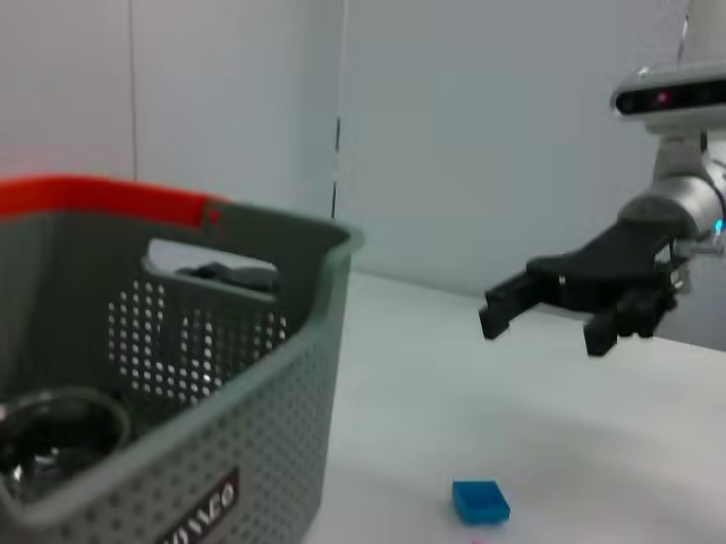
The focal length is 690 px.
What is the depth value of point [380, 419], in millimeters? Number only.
591
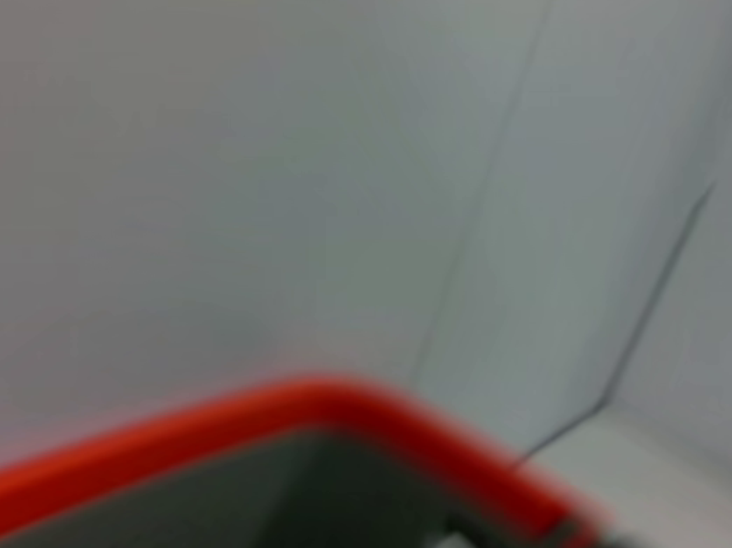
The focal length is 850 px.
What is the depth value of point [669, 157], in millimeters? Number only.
664
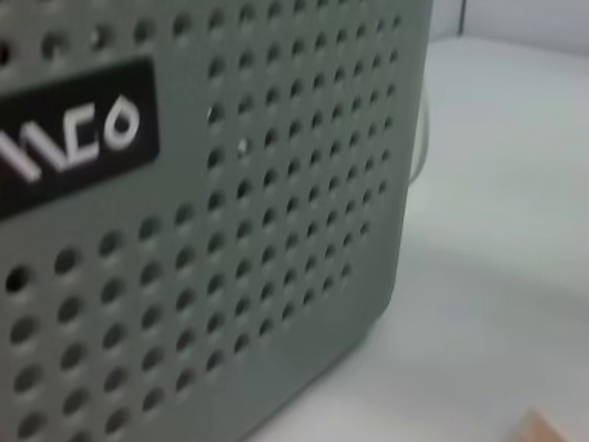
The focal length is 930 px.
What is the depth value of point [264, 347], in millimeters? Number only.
245
